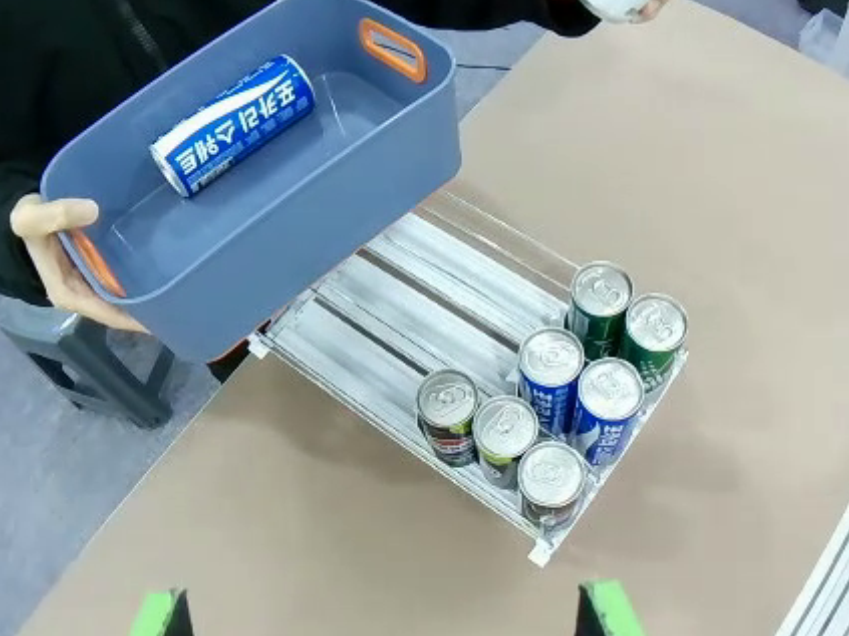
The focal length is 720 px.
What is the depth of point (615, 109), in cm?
80.6
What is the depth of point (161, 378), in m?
1.78
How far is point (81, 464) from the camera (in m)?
1.76
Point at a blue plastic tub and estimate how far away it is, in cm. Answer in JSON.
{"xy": [203, 267], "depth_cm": 41.7}
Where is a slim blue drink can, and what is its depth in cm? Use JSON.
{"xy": [613, 394], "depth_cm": 53.3}
